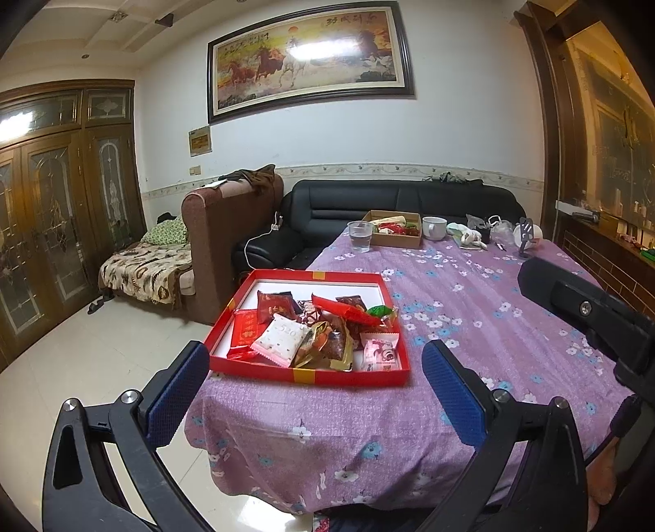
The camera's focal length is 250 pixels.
1. Estimate depth: point <387, 100>. A rough figure will do.
1584 mm
2. Does this frame include the purple flowered table?
yes
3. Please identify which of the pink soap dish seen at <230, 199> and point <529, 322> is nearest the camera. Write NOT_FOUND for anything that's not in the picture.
NOT_FOUND
4. Give the depth of point <381, 209> relative to the camera. A rough figure will do.
1696 mm
5. What's the camera's distance to the white packet seen at <283, 339>? A rough figure will do. Write NOT_FOUND for anything that's not in the picture.
299 mm
